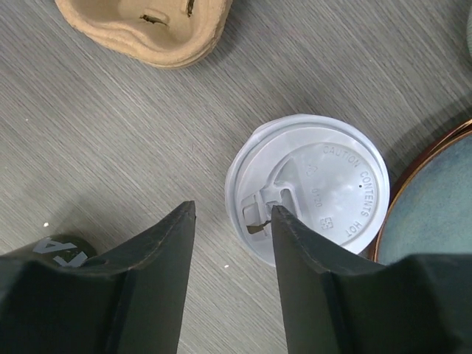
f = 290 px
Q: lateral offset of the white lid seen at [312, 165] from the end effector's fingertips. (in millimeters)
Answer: 42 millimeters right
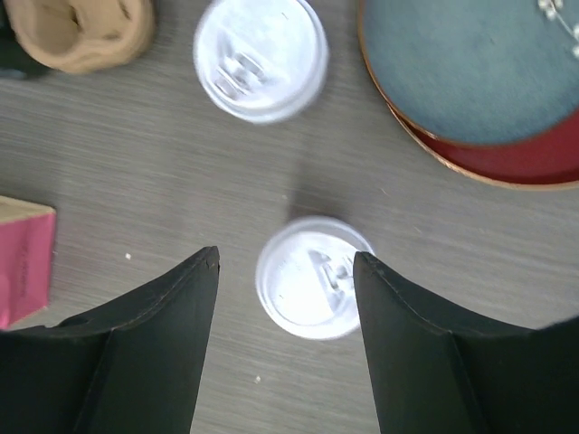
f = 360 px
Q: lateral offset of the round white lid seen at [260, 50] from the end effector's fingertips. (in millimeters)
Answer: 18 millimeters left
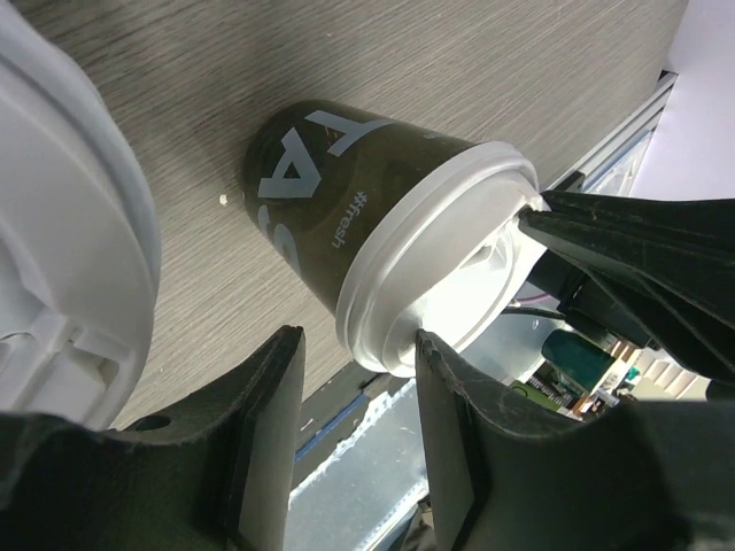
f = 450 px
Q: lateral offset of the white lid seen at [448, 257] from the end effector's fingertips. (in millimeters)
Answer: 26 millimeters right
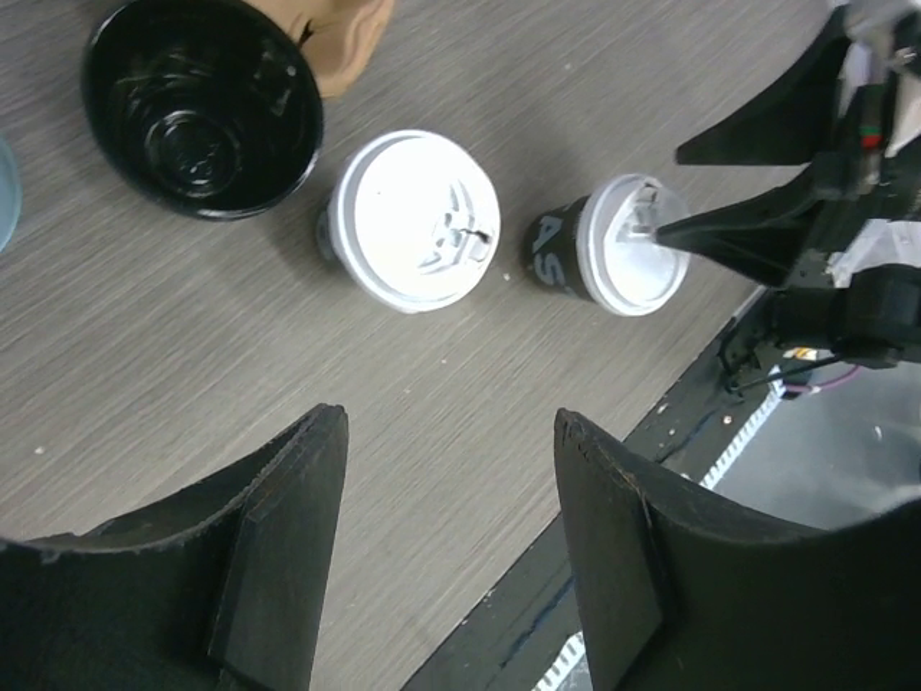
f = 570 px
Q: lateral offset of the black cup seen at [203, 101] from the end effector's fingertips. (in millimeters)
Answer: 130 millimeters left
